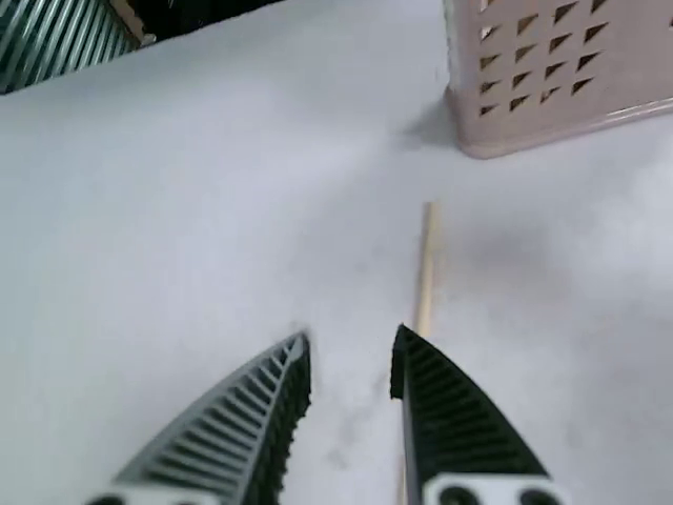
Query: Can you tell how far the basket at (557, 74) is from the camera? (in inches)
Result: About 8.5in from the camera.
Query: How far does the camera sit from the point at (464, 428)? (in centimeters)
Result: Approximately 9.4cm.
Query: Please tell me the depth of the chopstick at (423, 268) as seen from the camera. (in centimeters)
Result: Roughly 23.1cm.
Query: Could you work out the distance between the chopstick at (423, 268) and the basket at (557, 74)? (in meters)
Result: My estimate is 0.106m.
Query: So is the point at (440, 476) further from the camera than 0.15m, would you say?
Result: Nope
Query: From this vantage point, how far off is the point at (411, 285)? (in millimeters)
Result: Maybe 229mm.
